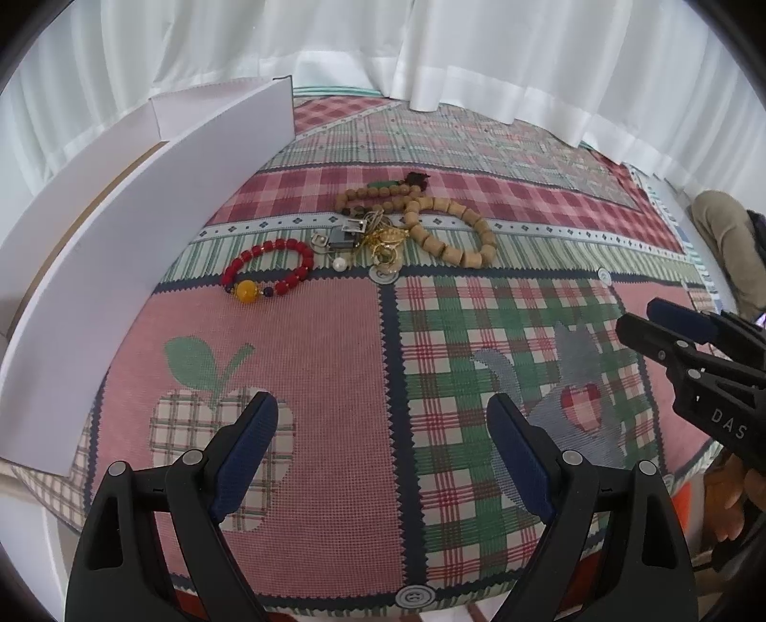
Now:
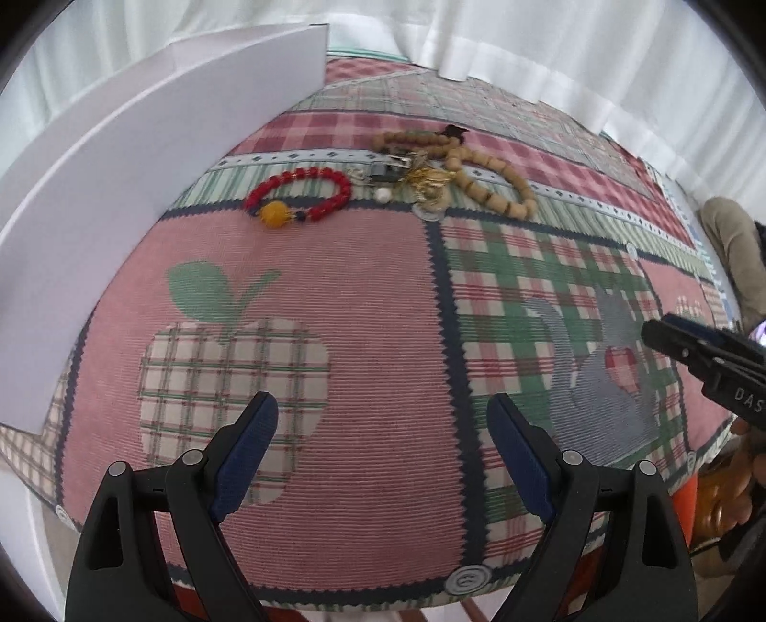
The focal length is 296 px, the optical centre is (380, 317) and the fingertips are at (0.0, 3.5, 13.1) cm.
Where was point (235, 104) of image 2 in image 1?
[214, 172]
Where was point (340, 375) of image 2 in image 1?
[303, 433]
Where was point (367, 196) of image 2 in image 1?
[327, 265]
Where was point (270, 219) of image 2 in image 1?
[243, 297]
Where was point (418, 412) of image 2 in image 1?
[366, 462]
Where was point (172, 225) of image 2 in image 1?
[164, 299]
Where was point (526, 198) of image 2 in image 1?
[484, 244]
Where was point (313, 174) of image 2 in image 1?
[280, 246]
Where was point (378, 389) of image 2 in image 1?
[333, 444]
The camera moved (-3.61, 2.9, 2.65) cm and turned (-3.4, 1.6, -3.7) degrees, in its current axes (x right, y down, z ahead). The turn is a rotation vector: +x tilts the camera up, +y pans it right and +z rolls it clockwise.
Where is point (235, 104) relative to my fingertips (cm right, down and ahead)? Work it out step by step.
Same point in image 1: (214, 172)
Lens distortion: too large to triangulate
Depth ≈ 18.6 cm
Right of the camera ≈ -12.8 cm
Down from the camera ≈ -18.7 cm
Offset = (right, down, depth) - fingertips = (-12.8, -18.7, 18.6) - (0.0, 3.5, 13.1) = (-12.8, -22.2, 5.5) cm
Is that point where the fingertips would close? no
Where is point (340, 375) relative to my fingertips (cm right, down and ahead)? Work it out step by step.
Same point in image 1: (303, 433)
Lens distortion: too large to triangulate
Depth ≈ 14.1 cm
Right of the camera = (x - centre x) * depth / focal length = (340 - 380) * 14.1 / 296 = -1.9 cm
Down from the camera = (y - centre y) * depth / focal length = (375 - 317) * 14.1 / 296 = 2.8 cm
Offset = (right, down, depth) - fingertips = (-1.9, 2.8, 14.1) - (0.0, 3.5, 13.1) = (-1.9, -0.7, 1.0) cm
Is that point where the fingertips would close? maybe
